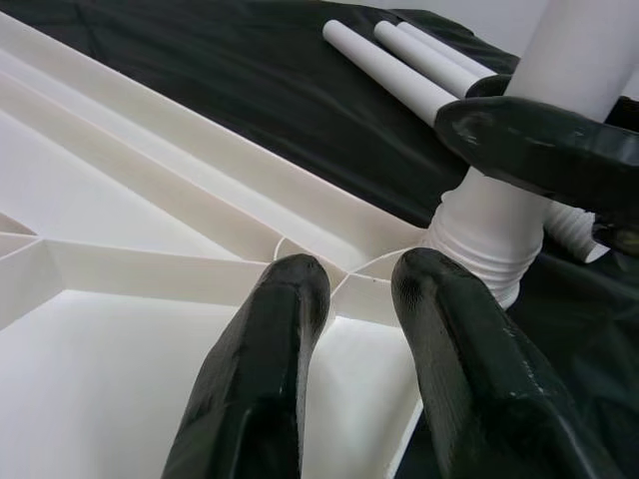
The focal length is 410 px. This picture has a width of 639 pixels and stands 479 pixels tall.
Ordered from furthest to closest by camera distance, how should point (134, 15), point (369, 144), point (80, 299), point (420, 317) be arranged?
point (134, 15)
point (369, 144)
point (80, 299)
point (420, 317)

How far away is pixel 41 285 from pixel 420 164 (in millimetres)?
246

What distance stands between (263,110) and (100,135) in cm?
13.0

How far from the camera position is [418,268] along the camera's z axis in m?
0.09

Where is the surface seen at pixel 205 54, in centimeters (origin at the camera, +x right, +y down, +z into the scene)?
(-11.0, -17.0, 36.9)

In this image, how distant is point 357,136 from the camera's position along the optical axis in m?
0.32

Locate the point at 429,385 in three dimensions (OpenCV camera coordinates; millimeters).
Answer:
(20, 28, 76)

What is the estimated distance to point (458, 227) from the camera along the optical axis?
17.0 centimetres

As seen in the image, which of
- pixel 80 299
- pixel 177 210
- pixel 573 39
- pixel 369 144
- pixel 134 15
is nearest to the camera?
pixel 573 39

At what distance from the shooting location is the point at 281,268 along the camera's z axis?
0.280 feet

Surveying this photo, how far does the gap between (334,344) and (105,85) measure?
0.23 m

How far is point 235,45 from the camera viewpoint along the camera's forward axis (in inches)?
15.69

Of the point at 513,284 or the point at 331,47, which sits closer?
the point at 513,284

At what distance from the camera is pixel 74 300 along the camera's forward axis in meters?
0.16

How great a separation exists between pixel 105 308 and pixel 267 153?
0.385 feet

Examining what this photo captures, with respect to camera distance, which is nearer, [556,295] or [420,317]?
[420,317]

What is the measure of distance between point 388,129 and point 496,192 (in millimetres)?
203

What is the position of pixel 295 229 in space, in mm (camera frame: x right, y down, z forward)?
(-17, -5, 225)

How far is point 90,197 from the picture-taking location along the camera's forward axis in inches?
8.21

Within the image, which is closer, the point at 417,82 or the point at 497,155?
the point at 497,155

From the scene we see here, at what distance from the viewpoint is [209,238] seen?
0.20 metres

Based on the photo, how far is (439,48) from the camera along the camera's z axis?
0.44 meters

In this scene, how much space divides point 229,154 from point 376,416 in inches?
6.56
